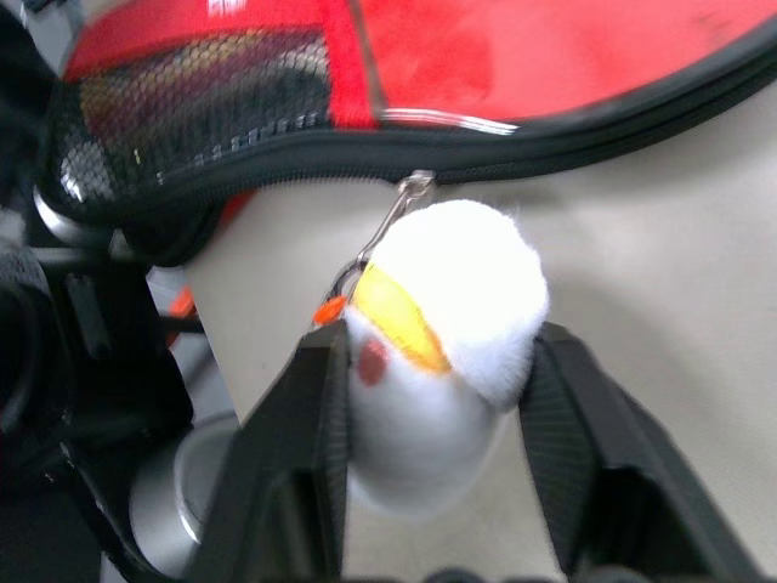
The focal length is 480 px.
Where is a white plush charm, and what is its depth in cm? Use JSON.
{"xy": [446, 312], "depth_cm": 7.8}
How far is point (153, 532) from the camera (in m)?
0.247
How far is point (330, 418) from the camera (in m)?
0.068
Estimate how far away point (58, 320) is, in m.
0.231
